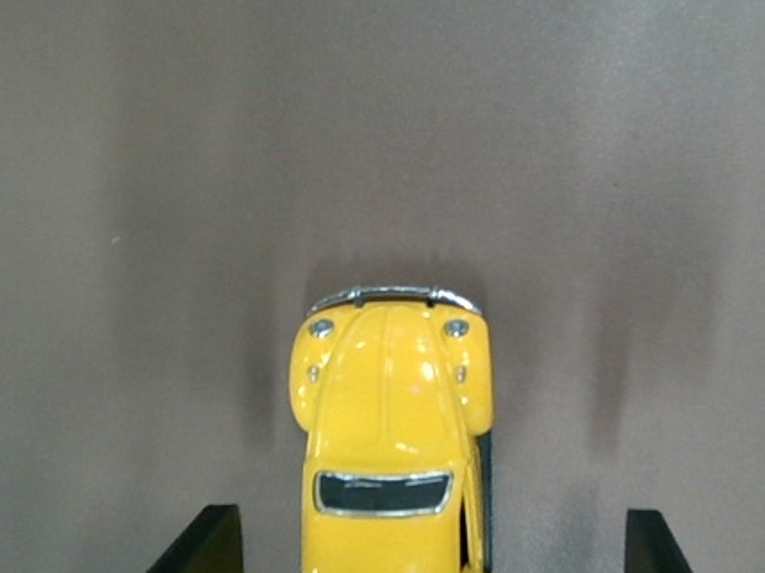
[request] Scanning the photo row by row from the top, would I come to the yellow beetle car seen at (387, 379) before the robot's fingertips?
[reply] Yes.
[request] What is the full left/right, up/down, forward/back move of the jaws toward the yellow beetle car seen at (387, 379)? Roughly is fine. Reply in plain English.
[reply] Using the gripper's own axes, the move from the fingertips to the yellow beetle car seen at (387, 379) is 11mm left, 38mm up and 8mm back.
